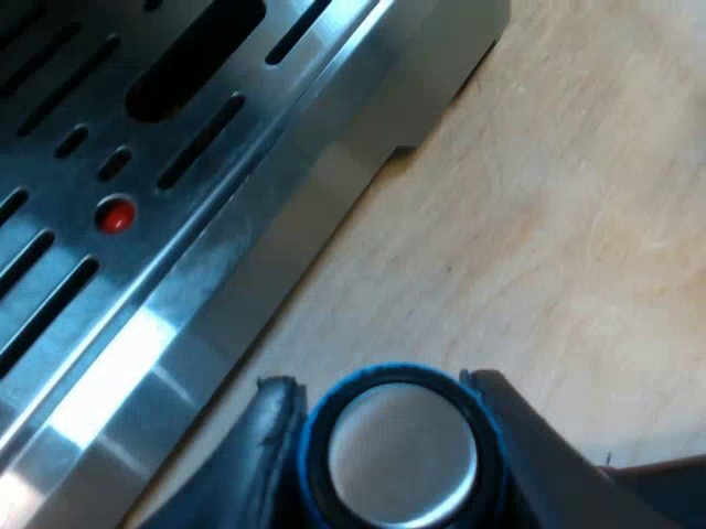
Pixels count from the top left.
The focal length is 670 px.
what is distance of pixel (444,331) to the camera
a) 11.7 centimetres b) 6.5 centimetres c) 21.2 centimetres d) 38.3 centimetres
c) 21.2 centimetres

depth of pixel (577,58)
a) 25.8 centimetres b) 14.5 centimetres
a) 25.8 centimetres

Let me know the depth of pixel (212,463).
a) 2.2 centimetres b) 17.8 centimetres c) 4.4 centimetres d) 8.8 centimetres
d) 8.8 centimetres

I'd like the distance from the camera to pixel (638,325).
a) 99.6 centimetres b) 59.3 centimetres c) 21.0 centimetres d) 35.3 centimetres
c) 21.0 centimetres

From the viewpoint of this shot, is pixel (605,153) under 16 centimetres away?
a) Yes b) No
b) No

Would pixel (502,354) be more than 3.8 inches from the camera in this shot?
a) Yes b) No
a) Yes

